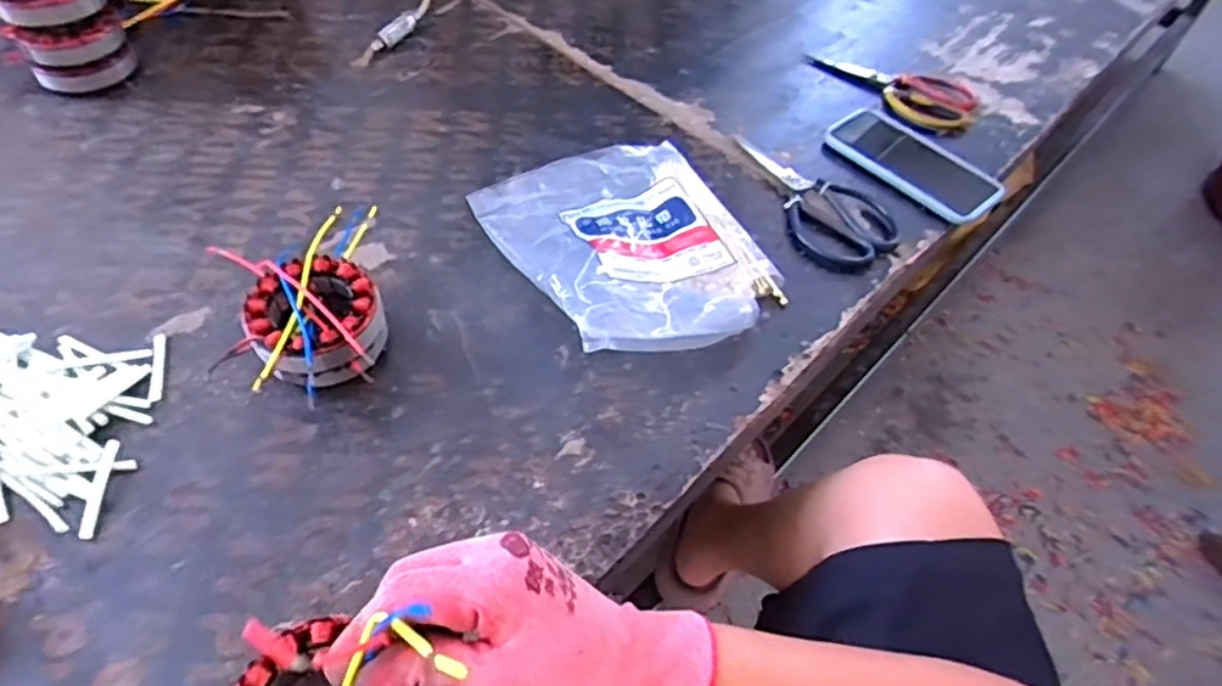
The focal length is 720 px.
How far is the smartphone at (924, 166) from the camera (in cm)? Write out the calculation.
Opposite edges: (839, 120), (991, 210)
Physical size across the view: about 17.9 cm
Apparent size = sqrt((991 - 839)^2 + (210 - 120)^2) = 177 px
Distance = focal length * physical size / apparent size = 720 * 17.9 / 177 = 72.8 cm
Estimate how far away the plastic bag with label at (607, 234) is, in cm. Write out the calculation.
Opposite edges: (467, 196), (786, 301)
Physical size across the view: about 28.2 cm
Apparent size = sqrt((786 - 467)^2 + (301 - 196)^2) = 336 px
Distance = focal length * physical size / apparent size = 720 * 28.2 / 336 = 60.4 cm
